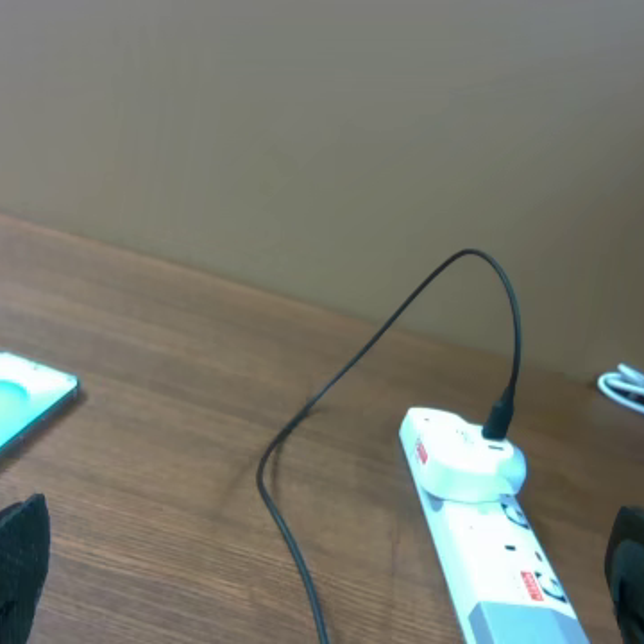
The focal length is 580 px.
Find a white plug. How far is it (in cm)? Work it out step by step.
Position in the image: (471, 466)
Endpoints: (440, 498), (476, 426)
Span in the image = sqrt((476 - 440)**2 + (498 - 426)**2) = 80 px
True span ~ 5.4 cm
Depth = focal length * true span / span in the image = 580 * 5.4 / 80 = 39.1 cm
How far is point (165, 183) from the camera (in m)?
0.61
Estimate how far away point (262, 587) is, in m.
0.30
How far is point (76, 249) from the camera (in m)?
0.60
